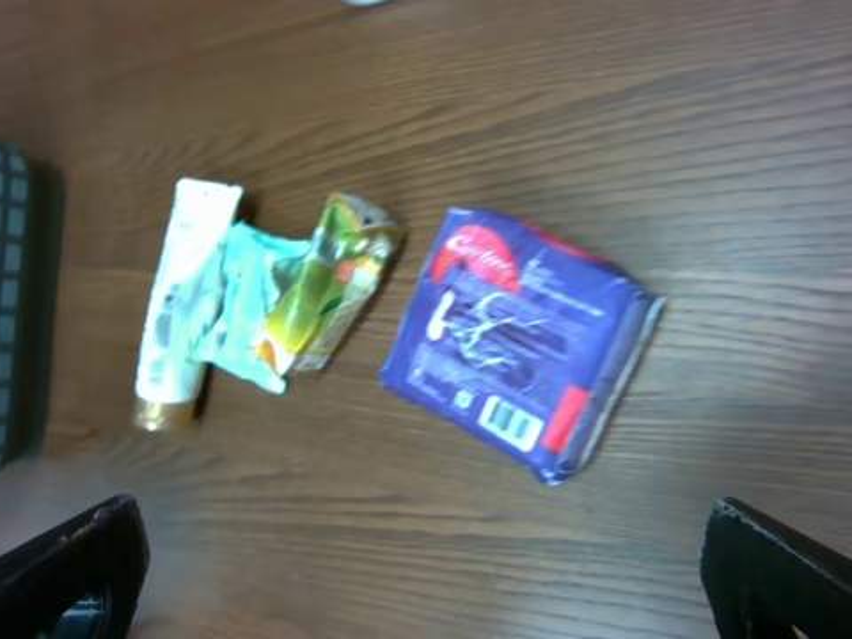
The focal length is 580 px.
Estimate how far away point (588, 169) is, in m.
0.37
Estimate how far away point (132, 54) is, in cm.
59.4
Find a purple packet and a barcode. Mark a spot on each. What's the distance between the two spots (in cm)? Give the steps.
Purple packet: at (529, 320), depth ~ 31.8 cm
Barcode: at (515, 425), depth ~ 31.9 cm
Difference in the image plane ~ 5.8 cm
Depth difference = 31.9 - 31.8 = 0.1 cm
Total distance = sqrt(difference in the image plane**2 + depth difference**2) = sqrt(5.8**2 + 0.1**2) = 5.8 cm
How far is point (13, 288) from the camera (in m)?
0.58
